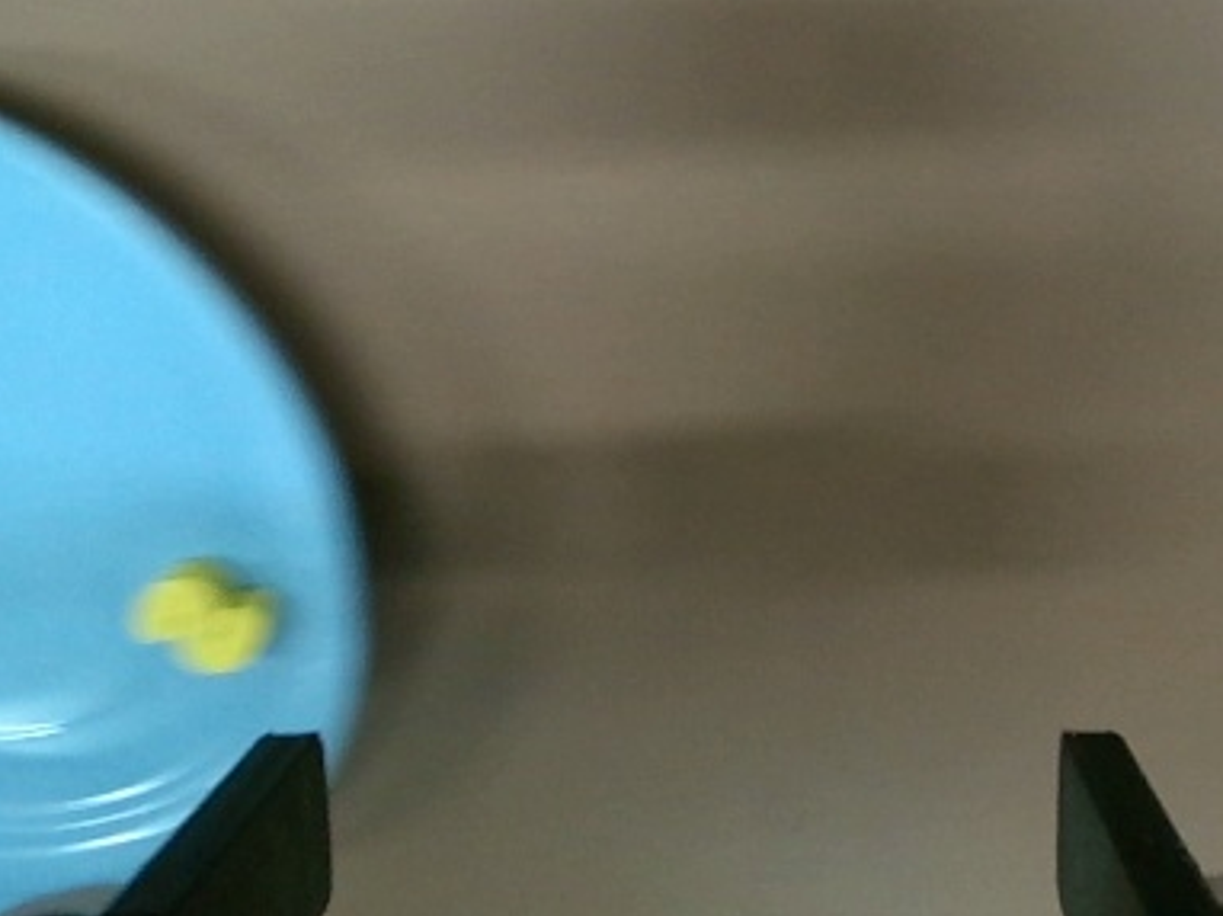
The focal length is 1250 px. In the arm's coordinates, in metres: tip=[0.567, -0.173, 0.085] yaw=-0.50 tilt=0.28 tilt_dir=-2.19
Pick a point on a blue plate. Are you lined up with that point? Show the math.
Blue plate: pixel (14, 411)
Spot straight below the gripper: (736, 439)
Gap right in the picture ≈ -0.141 m
Gap up in the picture ≈ 0.011 m
Picture right, in the arm's axes = (cos(yaw), sin(yaw)) = (cos(-0.50), sin(-0.50)) = (0.878, -0.479)
Picture up, in the arm's axes = (-sin(yaw), cos(yaw)) = (0.479, 0.878)
Move = gap right × picture right + gap up × picture up = -0.141 × (0.878, -0.479) + 0.011 × (0.479, 0.878) = (-0.119, 0.077) m
Goal = tip + move = (0.567, -0.173) + (-0.119, 0.077) = (0.448, -0.096) m
Distance to move = √((-0.119)² + 0.077²) = 0.142 m
Lined up (within 0.02 m)? 0.142 ≥ 0.02, so no
